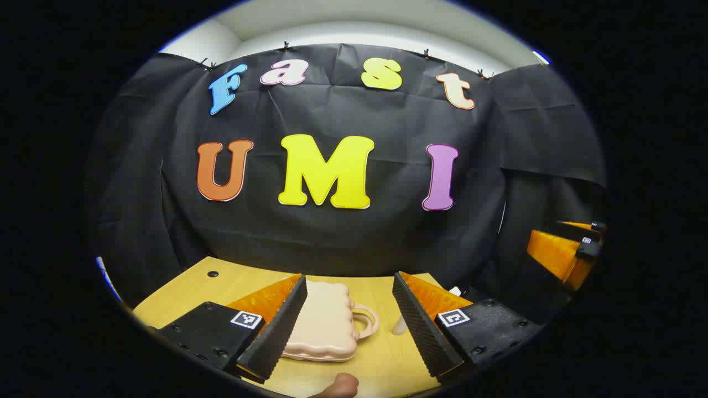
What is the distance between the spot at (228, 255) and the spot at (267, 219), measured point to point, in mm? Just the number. 301
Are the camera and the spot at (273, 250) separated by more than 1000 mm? nope
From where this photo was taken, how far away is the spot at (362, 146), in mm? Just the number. 585
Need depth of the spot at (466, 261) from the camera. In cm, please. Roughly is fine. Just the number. 64
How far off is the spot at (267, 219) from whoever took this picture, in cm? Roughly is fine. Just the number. 59
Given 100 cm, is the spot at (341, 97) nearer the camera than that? yep
